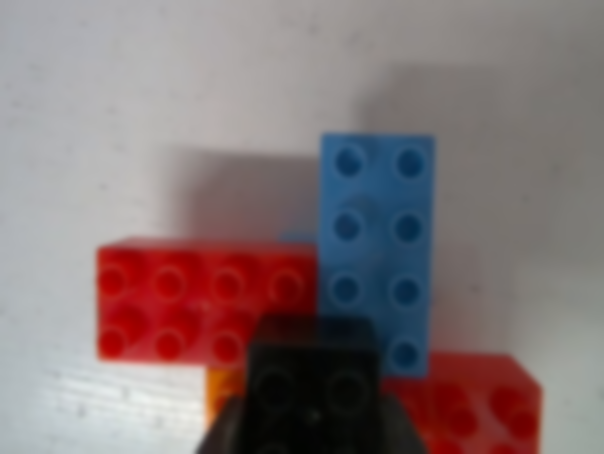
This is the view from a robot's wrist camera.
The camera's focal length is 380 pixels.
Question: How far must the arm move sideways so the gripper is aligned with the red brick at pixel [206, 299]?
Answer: 3.1 centimeters left

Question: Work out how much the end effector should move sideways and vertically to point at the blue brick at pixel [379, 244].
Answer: 1.8 centimeters right, 3.2 centimeters up

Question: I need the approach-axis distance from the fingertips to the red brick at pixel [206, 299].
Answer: 2.3 centimeters

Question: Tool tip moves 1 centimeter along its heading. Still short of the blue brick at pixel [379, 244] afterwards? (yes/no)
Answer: yes

